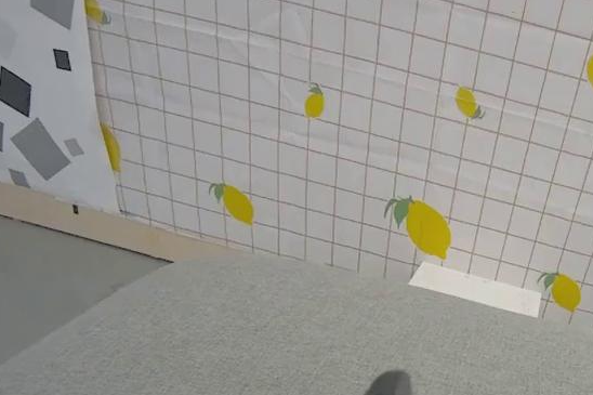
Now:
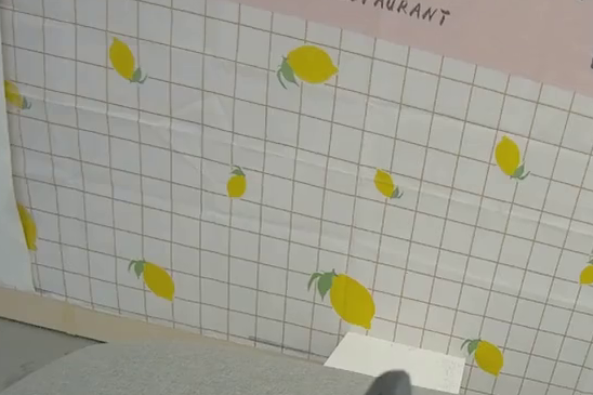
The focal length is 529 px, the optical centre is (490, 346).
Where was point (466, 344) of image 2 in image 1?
[543, 278]
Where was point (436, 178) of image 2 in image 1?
[521, 96]
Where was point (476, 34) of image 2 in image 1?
out of view
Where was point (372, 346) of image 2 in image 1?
[447, 277]
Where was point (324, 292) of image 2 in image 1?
[400, 220]
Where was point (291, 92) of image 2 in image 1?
[371, 0]
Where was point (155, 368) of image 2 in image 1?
[254, 281]
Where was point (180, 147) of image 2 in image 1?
[258, 63]
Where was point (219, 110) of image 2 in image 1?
[297, 22]
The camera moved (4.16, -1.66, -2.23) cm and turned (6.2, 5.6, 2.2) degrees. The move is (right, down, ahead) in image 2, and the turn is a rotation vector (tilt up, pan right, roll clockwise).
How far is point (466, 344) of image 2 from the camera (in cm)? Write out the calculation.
In image 1: (543, 278)
Lens distortion: small
Without the rotation = (543, 278) rotated by (-6.2, -5.6, -2.2) degrees = (489, 335)
Disparity in x = 489 − 466 = 23 px
Pixels from centre = 489 − 490 = -1 px
Depth = (focal length × move right − pixels from centre × move ahead) ÷ disparity = (529 × 4.16 − (-1) × (-2.23)) ÷ 23 = (2200.64 − 2.23) ÷ 23 = 2198.41 ÷ 23 = 95.6 cm
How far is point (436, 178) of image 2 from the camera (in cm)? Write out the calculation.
In image 1: (521, 96)
Lens distortion: small
Without the rotation = (521, 96) rotated by (-6.2, -5.6, -2.2) degrees = (461, 163)
Disparity in x = 461 − 436 = 25 px
Pixels from centre = 461 − 490 = -29 px
Depth = (focal length × move right − pixels from centre × move ahead) ÷ disparity = (529 × 4.16 − (-29) × (-2.23)) ÷ 25 = (2200.64 − 64.67) ÷ 25 = 2135.97 ÷ 25 = 85.4 cm
